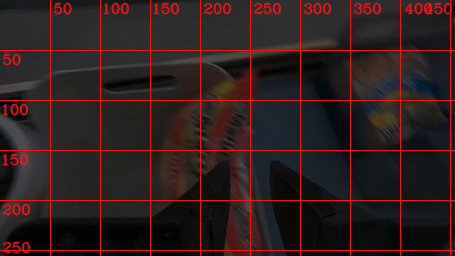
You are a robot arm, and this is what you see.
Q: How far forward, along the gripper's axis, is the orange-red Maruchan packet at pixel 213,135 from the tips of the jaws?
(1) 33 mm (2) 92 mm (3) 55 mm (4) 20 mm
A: 1
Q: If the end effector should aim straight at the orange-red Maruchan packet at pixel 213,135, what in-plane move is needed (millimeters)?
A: Left by 20 mm / up by 5 mm
